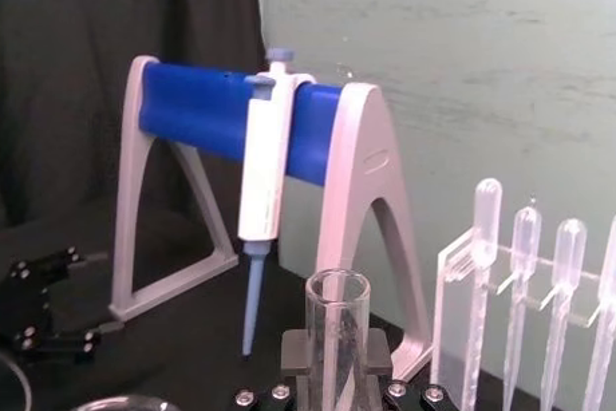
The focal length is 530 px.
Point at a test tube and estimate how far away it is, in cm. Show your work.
Position in the image: (336, 292)
Endpoints: (310, 361), (362, 361)
Size in the image = 362 - 310 = 52 px
True size ≈ 1.4 cm
Distance from the camera = focal length * true size / size in the image = 530 * 1.4 / 52 = 14.3 cm
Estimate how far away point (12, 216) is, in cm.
83.9
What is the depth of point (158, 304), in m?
0.609
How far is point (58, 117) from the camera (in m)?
0.834
